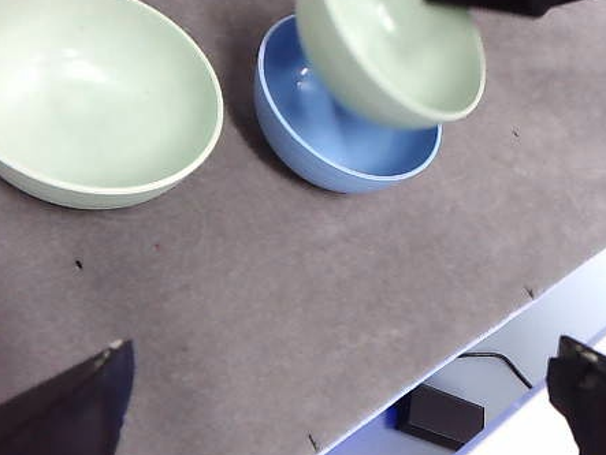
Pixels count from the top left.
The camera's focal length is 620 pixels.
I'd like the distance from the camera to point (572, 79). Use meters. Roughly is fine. 0.65 m
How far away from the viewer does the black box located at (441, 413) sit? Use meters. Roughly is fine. 1.29 m
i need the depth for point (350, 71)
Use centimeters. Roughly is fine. 34 cm
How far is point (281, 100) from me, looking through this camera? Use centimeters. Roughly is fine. 44 cm
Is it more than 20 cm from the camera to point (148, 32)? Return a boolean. true
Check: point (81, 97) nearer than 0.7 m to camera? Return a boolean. true
